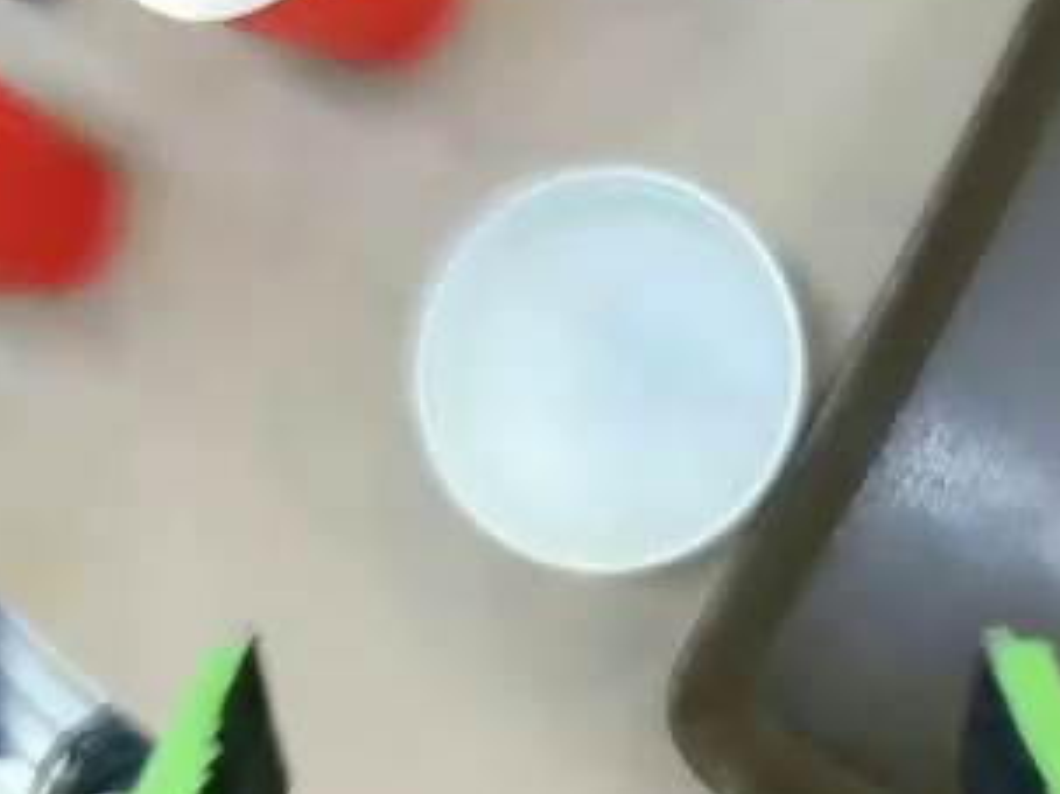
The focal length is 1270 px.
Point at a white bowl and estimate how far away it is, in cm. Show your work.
Position in the image: (606, 327)
Endpoints: (610, 169), (610, 571)
Apparent size = 571 - 169 = 402 px
True size ≈ 12.0 cm
Distance = focal length · true size / apparent size = 1270 · 12.0 / 402 = 37.9 cm
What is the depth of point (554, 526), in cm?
38.6
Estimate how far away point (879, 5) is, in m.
0.389
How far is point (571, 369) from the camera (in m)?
0.399
